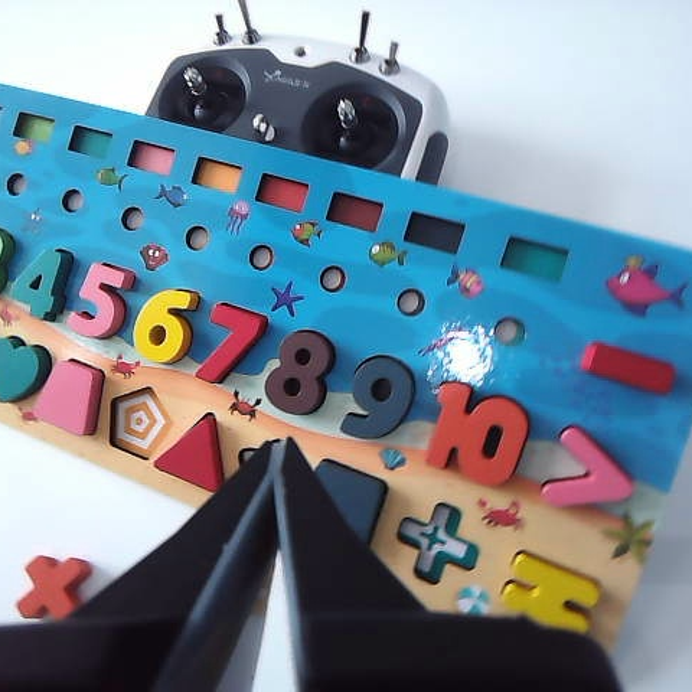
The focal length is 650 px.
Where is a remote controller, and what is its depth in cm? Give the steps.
Position in the image: (339, 101)
Endpoints: (202, 51), (446, 109)
Size in pixels = √((446 − 202)² + (109 − 51)²) = 251 px
Actual size ≈ 14.1 cm
Distance from the camera = focal length × actual size / size in pixels = 650 × 14.1 / 251 = 36.5 cm
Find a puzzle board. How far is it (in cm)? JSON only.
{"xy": [159, 296], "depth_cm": 32.3}
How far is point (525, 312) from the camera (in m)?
0.282
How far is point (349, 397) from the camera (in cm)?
30.1
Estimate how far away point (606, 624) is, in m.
0.269
